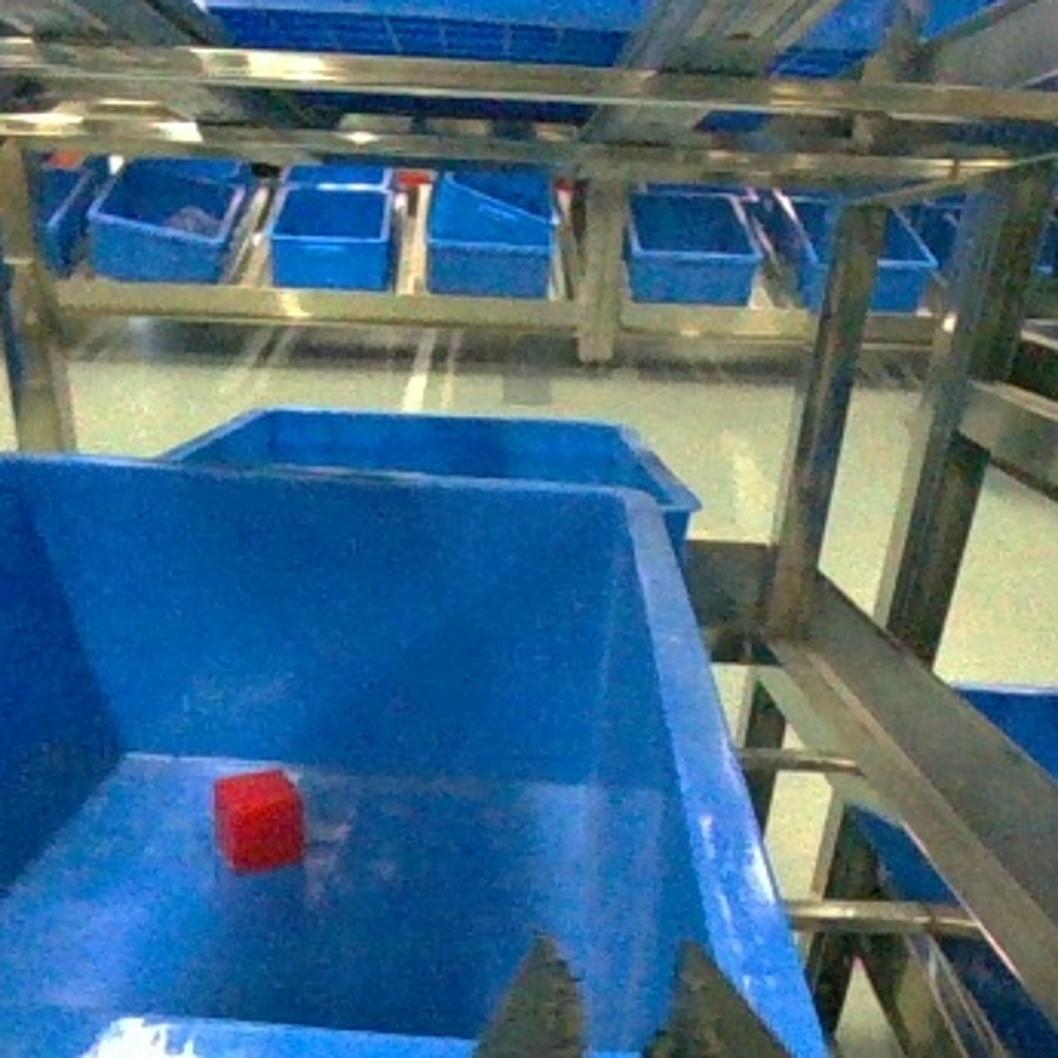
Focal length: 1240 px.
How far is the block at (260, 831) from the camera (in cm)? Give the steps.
Real size ≈ 4.9 cm
Edges: (260, 771), (260, 872)
Size in the image = 872 - 771 = 101 px
Distance from the camera = focal length * real size / size in the image = 1240 * 4.9 / 101 = 60.2 cm
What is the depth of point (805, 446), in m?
1.027
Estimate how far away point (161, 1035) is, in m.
0.204
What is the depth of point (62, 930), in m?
0.542
